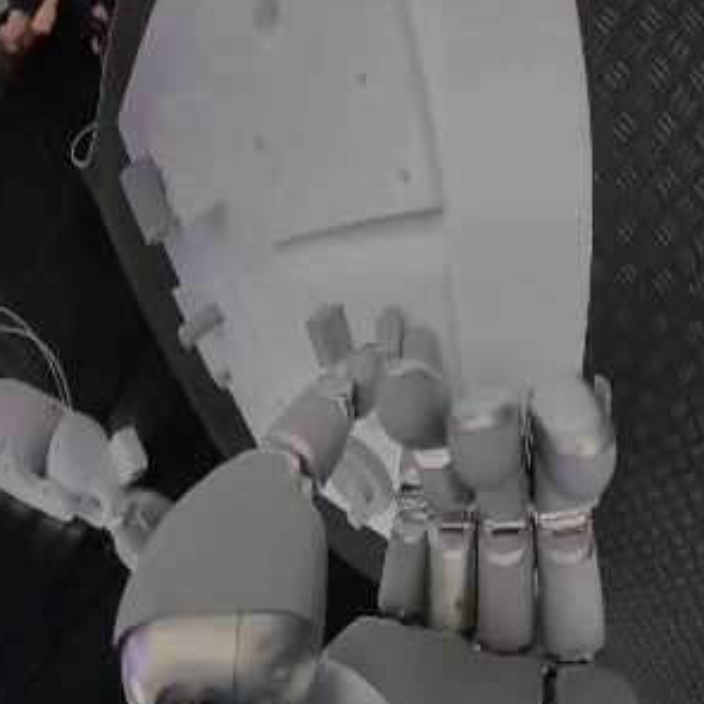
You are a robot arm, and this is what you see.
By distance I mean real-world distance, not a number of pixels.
Q: What's the straight distance from the spot at pixel (x=220, y=177) over to the spot at pixel (x=438, y=255)? Roughly is fine. Use a full sentence.
A: The distance separating the spot at pixel (x=220, y=177) and the spot at pixel (x=438, y=255) is roughly 14 cm.
Q: What's the straight distance from the spot at pixel (x=348, y=272) over to the spot at pixel (x=360, y=181)? Roughly is fine. Use a full sentence.
A: The distance separating the spot at pixel (x=348, y=272) and the spot at pixel (x=360, y=181) is roughly 4 cm.
Q: What's the straight distance from the spot at pixel (x=312, y=239) over to the spot at pixel (x=436, y=222)? Roughly is fine. Use a full sentence.
A: The distance separating the spot at pixel (x=312, y=239) and the spot at pixel (x=436, y=222) is roughly 7 cm.
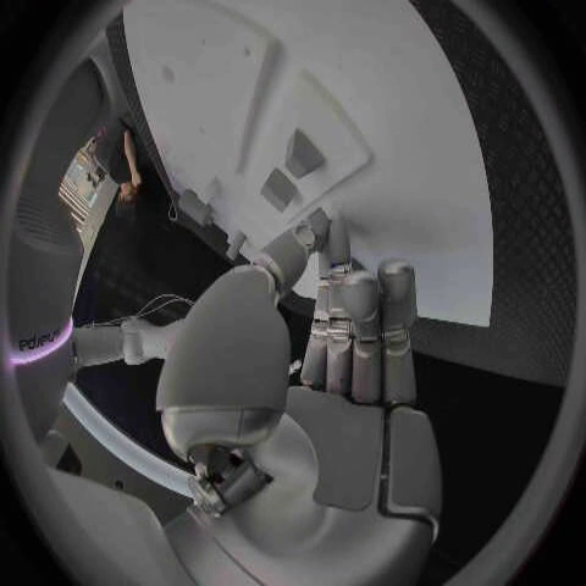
Q: What's the straight distance from the spot at pixel (x=329, y=156) over to the spot at pixel (x=299, y=126)? Roughly is fine. Use a full sentence.
A: The distance separating the spot at pixel (x=329, y=156) and the spot at pixel (x=299, y=126) is roughly 2 cm.
Q: What's the straight distance from the spot at pixel (x=256, y=237) over to the spot at pixel (x=203, y=175)? Roughly is fine. Use a full sentence.
A: The distance separating the spot at pixel (x=256, y=237) and the spot at pixel (x=203, y=175) is roughly 11 cm.
Q: What's the straight distance from the spot at pixel (x=283, y=159) over to the spot at pixel (x=364, y=151)? Roughly is fine. Use a full sentence.
A: The distance separating the spot at pixel (x=283, y=159) and the spot at pixel (x=364, y=151) is roughly 5 cm.
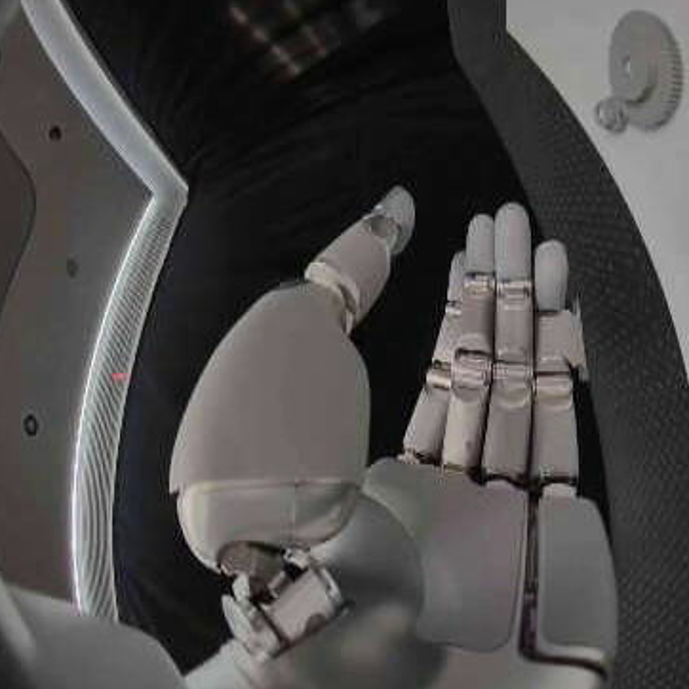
Q: What's the straight distance from the spot at pixel (x=191, y=120) over to the spot at pixel (x=204, y=69)? Roughly is fine. Use a full sentence.
A: The distance separating the spot at pixel (x=191, y=120) and the spot at pixel (x=204, y=69) is roughly 36 cm.
Q: What's the straight distance from the spot at pixel (x=520, y=82) over to the spot at pixel (x=320, y=42)? Roughly is fine. Use a full sentence.
A: The distance separating the spot at pixel (x=520, y=82) and the spot at pixel (x=320, y=42) is roughly 135 cm.
Q: What's the straight distance from the spot at pixel (x=381, y=149) over to the spot at pixel (x=288, y=56)? Roughly is fine. Use a full sentence.
A: The distance separating the spot at pixel (x=381, y=149) and the spot at pixel (x=288, y=56) is roughly 77 cm.
